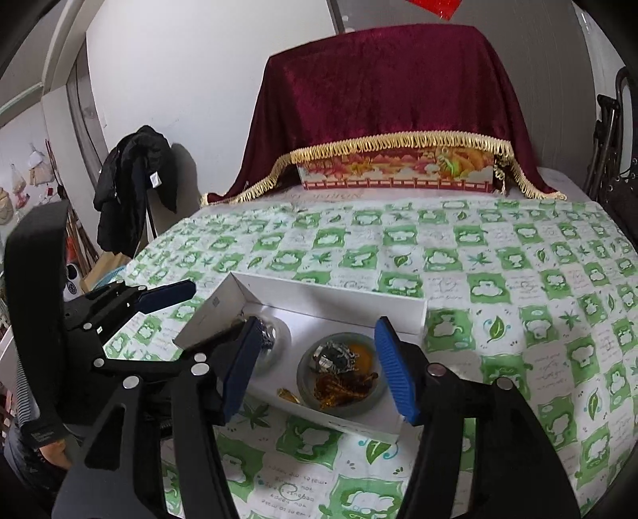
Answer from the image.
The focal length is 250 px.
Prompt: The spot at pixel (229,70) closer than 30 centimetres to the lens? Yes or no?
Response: no

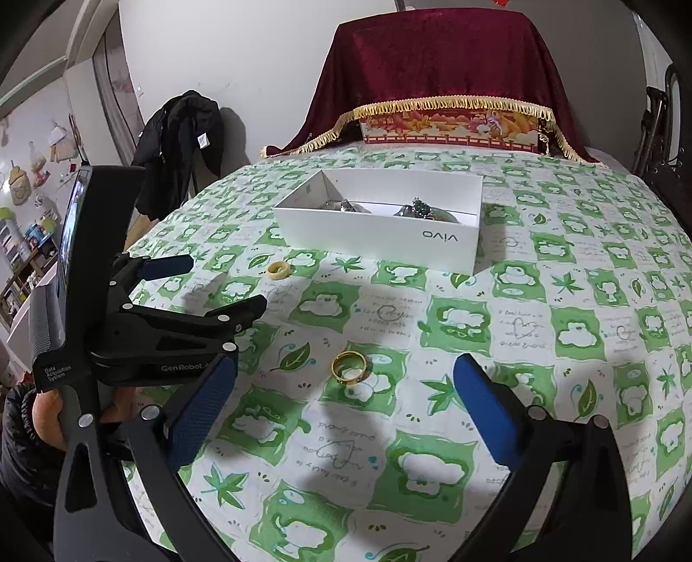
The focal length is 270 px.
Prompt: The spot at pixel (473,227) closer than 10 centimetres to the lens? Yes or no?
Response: no

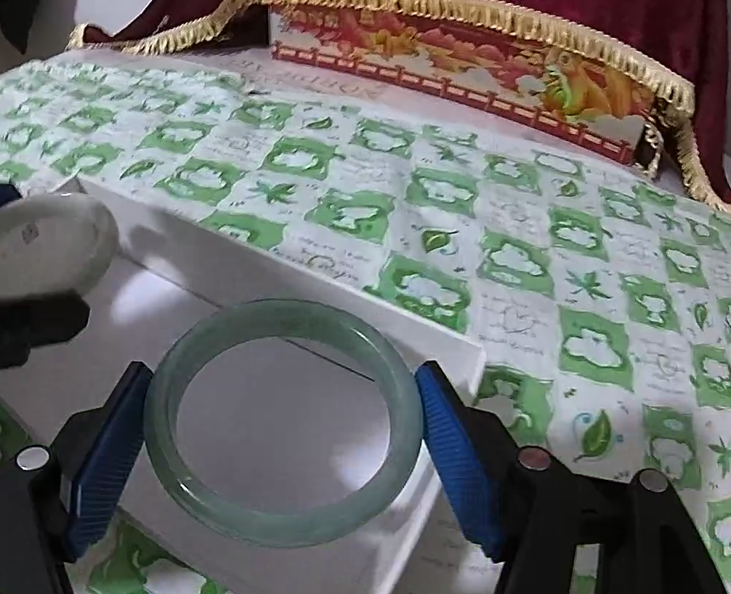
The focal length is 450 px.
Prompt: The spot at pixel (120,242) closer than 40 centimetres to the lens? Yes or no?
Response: yes

